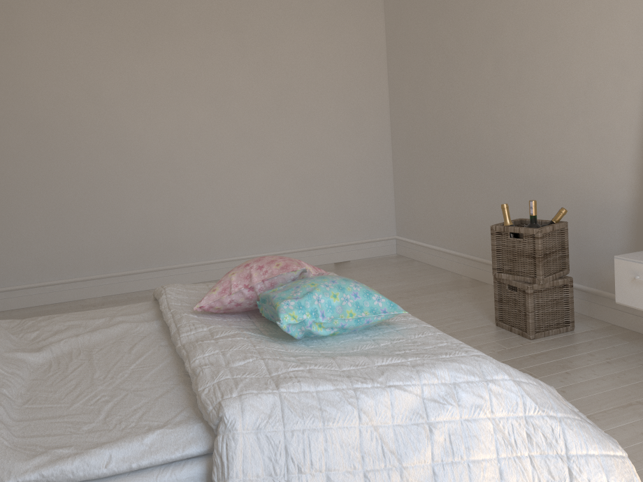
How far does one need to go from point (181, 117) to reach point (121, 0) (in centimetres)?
91

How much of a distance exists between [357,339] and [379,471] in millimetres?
433

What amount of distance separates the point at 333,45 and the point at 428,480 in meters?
4.06

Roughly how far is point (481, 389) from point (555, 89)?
2388 mm

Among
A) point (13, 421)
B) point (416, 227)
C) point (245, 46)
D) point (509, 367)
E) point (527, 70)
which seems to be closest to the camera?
point (13, 421)

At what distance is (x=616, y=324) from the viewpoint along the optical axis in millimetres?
3154

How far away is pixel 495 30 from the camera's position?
3684 millimetres

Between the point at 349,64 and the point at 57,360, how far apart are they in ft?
12.3

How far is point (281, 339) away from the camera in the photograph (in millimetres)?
1705

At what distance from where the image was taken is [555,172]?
3.40 m

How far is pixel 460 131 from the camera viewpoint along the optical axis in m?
4.18

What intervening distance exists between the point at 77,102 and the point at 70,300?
54.1 inches

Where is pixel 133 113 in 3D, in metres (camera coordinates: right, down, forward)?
(-1.34, -0.91, 4.35)

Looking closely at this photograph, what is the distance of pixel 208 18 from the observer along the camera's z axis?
175 inches

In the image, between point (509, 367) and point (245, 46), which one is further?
point (245, 46)

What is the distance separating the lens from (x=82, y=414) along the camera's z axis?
1372 millimetres

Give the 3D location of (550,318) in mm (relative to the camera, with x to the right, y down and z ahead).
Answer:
(1121, 378, 3069)

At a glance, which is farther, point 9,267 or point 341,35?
point 341,35

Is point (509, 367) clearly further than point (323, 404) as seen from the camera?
Yes

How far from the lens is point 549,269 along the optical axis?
3033mm

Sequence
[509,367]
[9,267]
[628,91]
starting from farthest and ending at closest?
1. [9,267]
2. [628,91]
3. [509,367]

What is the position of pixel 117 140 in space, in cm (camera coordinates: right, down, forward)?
(-145, -71, 433)

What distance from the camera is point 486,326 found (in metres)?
3.27
